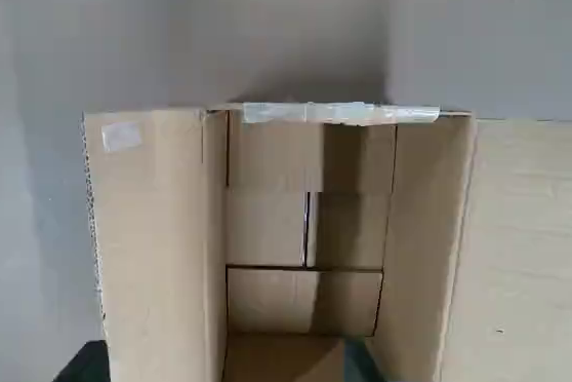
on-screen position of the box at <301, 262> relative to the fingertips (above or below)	Above.
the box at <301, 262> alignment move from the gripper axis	7.5 cm right / 7.1 cm down.
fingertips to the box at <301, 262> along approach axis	37.8 cm.
